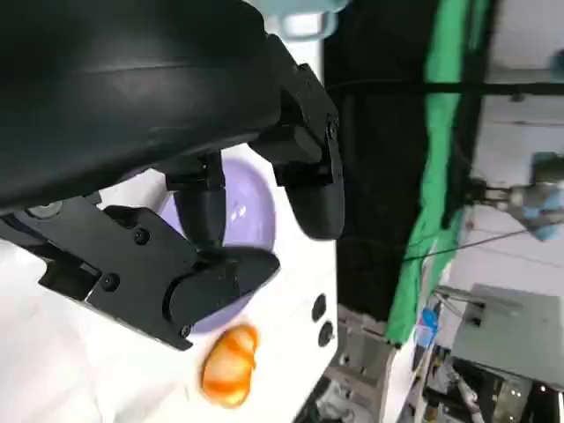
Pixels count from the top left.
viewer distance to the point at (438, 170) (centimeters) ... 93.7
direct distance the point at (190, 357)–the point at (542, 266) (centimeters) ... 196.8
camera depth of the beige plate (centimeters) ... not in this picture
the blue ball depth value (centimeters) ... not visible
the plate range from camera (centimeters) ... 42.3
